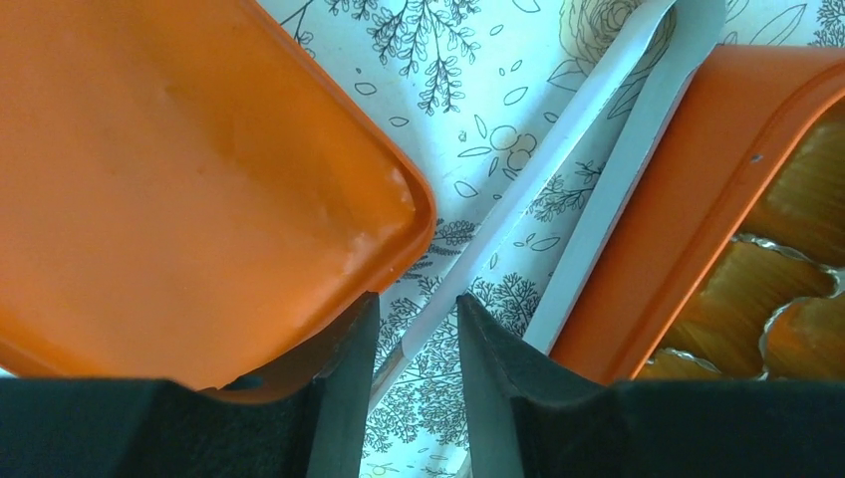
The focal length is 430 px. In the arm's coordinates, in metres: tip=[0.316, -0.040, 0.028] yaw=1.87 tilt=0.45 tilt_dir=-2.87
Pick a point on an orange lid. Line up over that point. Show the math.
Orange lid: at (215, 203)
Spot straight below the gripper: (418, 266)
Offset right in the image ≈ -0.074 m
Offset up in the image ≈ 0.028 m
Image right, in the arm's axes = (cos(yaw), sin(yaw)) = (cos(1.87), sin(1.87)) = (-0.295, 0.956)
Image up, in the arm's axes = (-sin(yaw), cos(yaw)) = (-0.956, -0.295)
Move = offset right × image right + offset up × image up = -0.074 × (-0.295, 0.956) + 0.028 × (-0.956, -0.295) = (-0.005, -0.079) m
Target = tip + move = (0.316, -0.040) + (-0.005, -0.079) = (0.311, -0.119) m
Distance to move = √((-0.005)² + (-0.079)²) = 0.079 m
Lined up before the move (within 0.02 m)? 0.079 ≥ 0.02, so no
